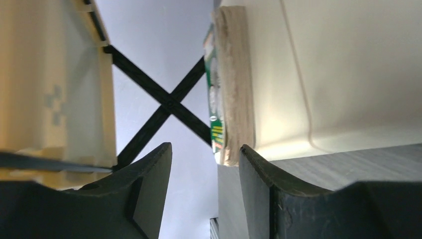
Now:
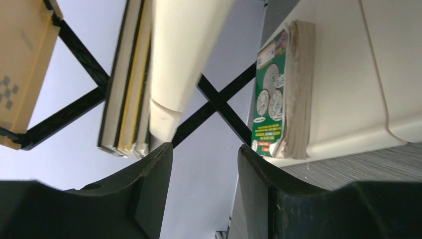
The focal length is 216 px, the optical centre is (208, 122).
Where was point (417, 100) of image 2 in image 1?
[332, 111]
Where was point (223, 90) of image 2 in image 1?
[175, 90]
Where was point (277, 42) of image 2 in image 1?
[213, 32]
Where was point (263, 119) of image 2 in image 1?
[215, 118]
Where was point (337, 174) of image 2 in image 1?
hidden
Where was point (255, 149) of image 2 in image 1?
[214, 150]
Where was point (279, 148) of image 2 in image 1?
[224, 157]
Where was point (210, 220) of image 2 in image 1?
[202, 209]
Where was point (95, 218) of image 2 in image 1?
on the gripper
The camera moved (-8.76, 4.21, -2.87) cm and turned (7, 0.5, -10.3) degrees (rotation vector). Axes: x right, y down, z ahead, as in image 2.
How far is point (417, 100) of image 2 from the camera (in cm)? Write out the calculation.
In image 1: (332, 111)
Lens distortion: small
Without the rotation = (332, 111) rotated by (-7, -0.5, 10.3) degrees = (328, 160)
Shift in x = 328 - 417 = -89 px
Pixels from centre = 328 - 208 = 120 px
Depth = (focal length · move right - pixels from centre · move ahead) / shift = (216 · (-8.76) - 120 · (-2.87)) / (-89) = (-1892.16 - (-344.4)) / (-89) = -1547.76 / (-89) = 17.4 cm
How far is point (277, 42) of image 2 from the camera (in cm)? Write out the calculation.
In image 1: (213, 32)
Lens distortion: small
Without the rotation = (213, 32) rotated by (-7, -0.5, 10.3) degrees = (224, 64)
Shift in x = 224 - 277 = -53 px
Pixels from centre = 224 - 208 = 16 px
Depth = (focal length · move right - pixels from centre · move ahead) / shift = (216 · (-8.76) - 16 · (-2.87)) / (-53) = (-1892.16 - (-45.92)) / (-53) = -1846.24 / (-53) = 34.8 cm
